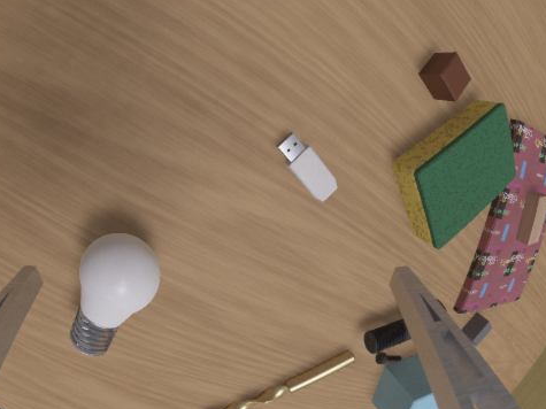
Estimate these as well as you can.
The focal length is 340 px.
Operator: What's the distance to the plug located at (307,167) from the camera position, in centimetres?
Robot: 19.5
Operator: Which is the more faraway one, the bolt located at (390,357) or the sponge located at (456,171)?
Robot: bolt
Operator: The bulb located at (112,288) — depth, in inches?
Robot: 5.7
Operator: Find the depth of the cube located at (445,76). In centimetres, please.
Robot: 19.0
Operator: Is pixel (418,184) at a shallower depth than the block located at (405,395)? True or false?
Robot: true
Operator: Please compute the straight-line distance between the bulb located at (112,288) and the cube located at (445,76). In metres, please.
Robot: 0.227
